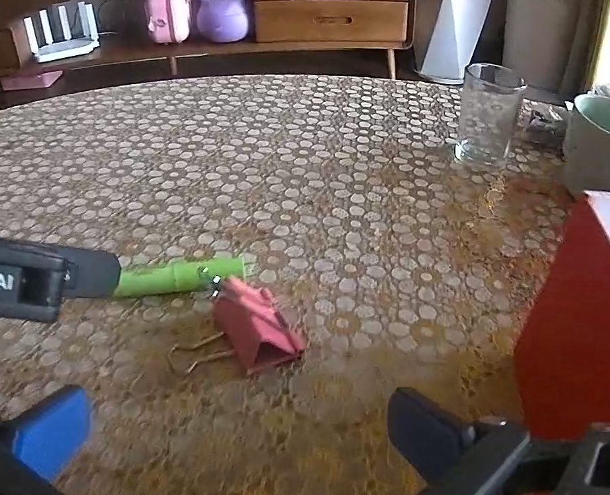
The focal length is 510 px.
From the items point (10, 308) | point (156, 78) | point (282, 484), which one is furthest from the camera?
point (156, 78)

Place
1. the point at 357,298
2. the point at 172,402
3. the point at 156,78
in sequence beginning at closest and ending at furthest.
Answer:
the point at 172,402, the point at 357,298, the point at 156,78

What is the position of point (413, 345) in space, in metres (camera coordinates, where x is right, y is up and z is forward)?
(0.060, -0.052, 0.272)

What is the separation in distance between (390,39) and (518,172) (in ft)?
4.314

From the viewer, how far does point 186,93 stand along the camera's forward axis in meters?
0.521

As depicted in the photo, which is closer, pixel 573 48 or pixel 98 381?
pixel 98 381

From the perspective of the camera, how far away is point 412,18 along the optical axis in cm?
151.9

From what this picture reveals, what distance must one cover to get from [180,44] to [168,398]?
1560mm

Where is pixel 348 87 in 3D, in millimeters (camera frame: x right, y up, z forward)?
(49, 170, 529)

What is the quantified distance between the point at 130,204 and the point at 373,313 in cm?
19.9

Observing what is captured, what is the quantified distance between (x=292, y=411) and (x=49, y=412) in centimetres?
15.6

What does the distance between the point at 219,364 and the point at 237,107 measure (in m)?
0.303

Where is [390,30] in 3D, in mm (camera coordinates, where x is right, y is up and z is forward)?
(290, 699, 1546)

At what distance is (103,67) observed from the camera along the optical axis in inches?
69.53

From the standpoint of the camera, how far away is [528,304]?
11.67 inches

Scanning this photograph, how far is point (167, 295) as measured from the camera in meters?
0.296

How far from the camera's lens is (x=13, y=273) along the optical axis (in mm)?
123

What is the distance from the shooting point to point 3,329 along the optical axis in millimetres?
271

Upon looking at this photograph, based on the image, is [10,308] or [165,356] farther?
[165,356]

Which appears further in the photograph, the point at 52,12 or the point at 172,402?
the point at 52,12

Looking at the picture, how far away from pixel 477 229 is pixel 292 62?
148.1 centimetres

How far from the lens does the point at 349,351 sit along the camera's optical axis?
0.268 meters

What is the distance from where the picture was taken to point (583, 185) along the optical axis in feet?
1.182
